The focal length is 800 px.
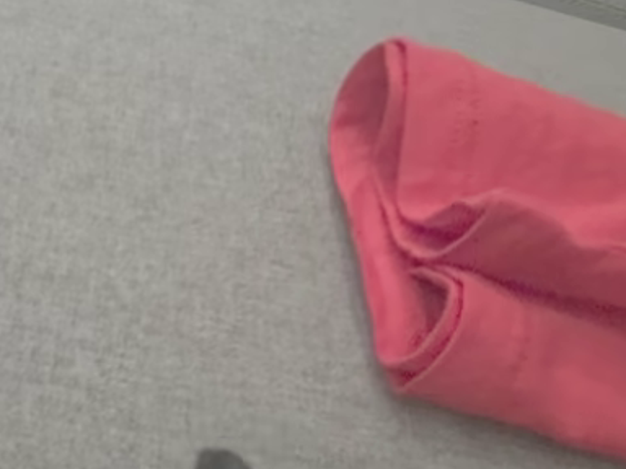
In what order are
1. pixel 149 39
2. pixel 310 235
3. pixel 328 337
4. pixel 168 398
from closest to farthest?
pixel 168 398
pixel 328 337
pixel 310 235
pixel 149 39

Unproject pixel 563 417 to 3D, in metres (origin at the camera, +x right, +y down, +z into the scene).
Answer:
(0.050, 0.039, 0.186)

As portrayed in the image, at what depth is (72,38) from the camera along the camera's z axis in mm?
252

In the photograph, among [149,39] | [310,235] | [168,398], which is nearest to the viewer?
[168,398]

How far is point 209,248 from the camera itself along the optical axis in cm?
19.7

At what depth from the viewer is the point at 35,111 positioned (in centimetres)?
21.5

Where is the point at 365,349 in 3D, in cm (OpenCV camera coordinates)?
(1.2, 2.6, 19.1)

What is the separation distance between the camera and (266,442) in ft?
0.528

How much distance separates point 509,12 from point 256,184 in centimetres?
22.7

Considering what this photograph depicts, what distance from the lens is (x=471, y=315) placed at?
0.180m

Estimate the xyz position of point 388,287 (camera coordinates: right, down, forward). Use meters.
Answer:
(0.016, 0.012, 0.196)

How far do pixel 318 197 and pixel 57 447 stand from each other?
0.359ft

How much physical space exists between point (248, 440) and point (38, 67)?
0.133 meters

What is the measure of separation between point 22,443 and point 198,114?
12.6 centimetres

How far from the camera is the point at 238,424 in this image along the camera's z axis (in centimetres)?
16.1

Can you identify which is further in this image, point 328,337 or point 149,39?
point 149,39

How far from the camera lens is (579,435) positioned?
18.7 centimetres

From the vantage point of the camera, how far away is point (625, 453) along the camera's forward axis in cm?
19.1

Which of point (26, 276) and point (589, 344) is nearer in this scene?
point (26, 276)

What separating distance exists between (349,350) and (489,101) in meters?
0.076

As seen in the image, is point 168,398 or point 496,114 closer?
point 168,398

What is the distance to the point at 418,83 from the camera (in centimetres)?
22.3
